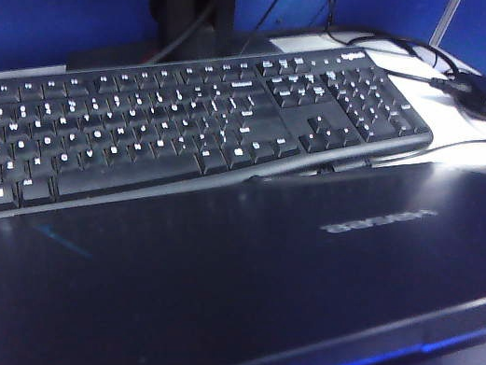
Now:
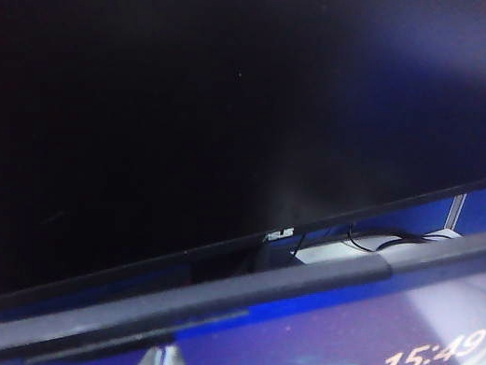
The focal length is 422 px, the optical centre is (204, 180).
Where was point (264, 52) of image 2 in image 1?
out of view
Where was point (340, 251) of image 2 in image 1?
[316, 44]
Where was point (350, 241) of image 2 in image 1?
[327, 35]
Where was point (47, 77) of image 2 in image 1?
out of view
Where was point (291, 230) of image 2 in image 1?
out of view
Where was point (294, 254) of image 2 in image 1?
[270, 40]
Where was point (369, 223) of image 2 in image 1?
[352, 21]
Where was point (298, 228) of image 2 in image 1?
out of view
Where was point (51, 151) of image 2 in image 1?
out of view
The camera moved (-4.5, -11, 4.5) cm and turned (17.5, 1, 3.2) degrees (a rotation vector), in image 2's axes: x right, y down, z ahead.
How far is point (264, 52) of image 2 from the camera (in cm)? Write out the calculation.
In image 1: out of view, so can't triangulate
Depth by eye ≈ 25.9 cm
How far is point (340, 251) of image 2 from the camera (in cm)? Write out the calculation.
In image 1: (316, 44)
Lens distortion: small
Corrected for the turn = (316, 44) rotated by (-17.5, -1, -3.2) degrees = (299, 172)
Disparity in y = 172 − 251 = -79 px
Pixels from centre = 172 − 180 = -8 px
Depth = (focal length × move down − pixels from centre × move ahead) ÷ disparity = (422 × (-11) − (-8) × 4.5) ÷ (-79) = (-4642 − (-36)) ÷ (-79) = -4606 ÷ (-79) = 58.3 cm
